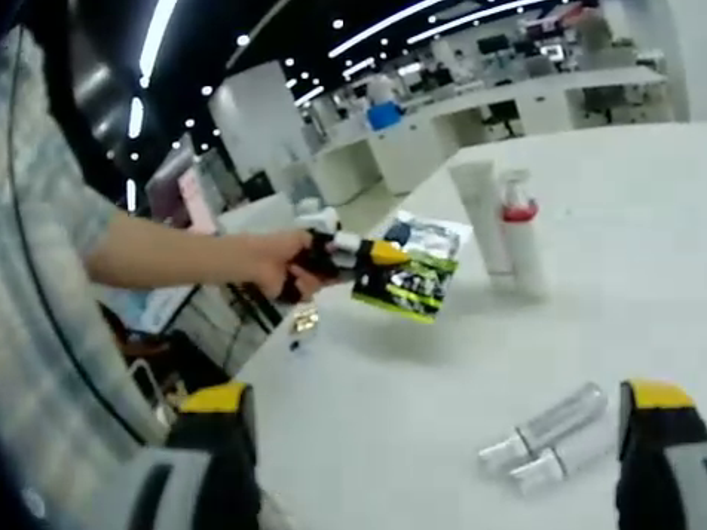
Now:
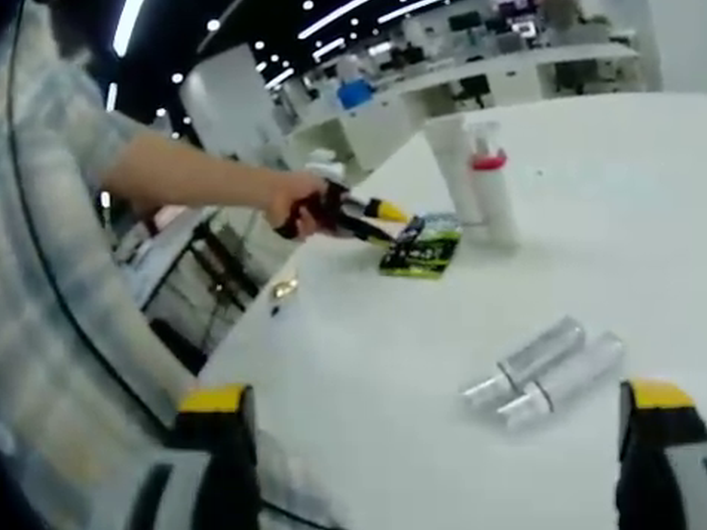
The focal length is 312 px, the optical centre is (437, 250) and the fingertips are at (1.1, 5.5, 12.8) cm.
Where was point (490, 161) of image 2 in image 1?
[521, 212]
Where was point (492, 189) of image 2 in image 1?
[521, 240]
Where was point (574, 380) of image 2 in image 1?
[591, 449]
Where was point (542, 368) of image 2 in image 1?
[560, 435]
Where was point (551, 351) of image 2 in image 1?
[571, 418]
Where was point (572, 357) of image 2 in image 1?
[591, 424]
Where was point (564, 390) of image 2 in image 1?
[580, 457]
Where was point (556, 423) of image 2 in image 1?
[570, 489]
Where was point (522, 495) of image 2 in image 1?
out of view
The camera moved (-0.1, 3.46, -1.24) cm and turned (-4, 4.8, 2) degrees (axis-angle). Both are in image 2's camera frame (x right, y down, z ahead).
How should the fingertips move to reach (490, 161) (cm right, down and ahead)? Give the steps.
Same point in image 1: (521, 212)
Lens distortion: too large to triangulate
Estimated depth: about 33.7 cm
Right of the camera: about 6.0 cm
Down from the camera: about -10.1 cm
From the fingertips = (right, down, depth) - fingertips = (6.0, -10.1, 33.7) - (1.1, 5.5, 12.8) = (4.9, -15.6, 20.9) cm
Between the fingers? no
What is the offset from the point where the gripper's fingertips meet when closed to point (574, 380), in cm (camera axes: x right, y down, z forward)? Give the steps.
Same point in image 1: (591, 449)
Lens distortion: too large to triangulate
Estimated depth: about 21.5 cm
Right of the camera: about 10.9 cm
Down from the camera: about 10.4 cm
From the fingertips = (right, down, depth) - fingertips = (10.9, 10.4, 21.5) - (1.1, 5.5, 12.8) = (9.8, 4.9, 8.7) cm
Between the fingers? no
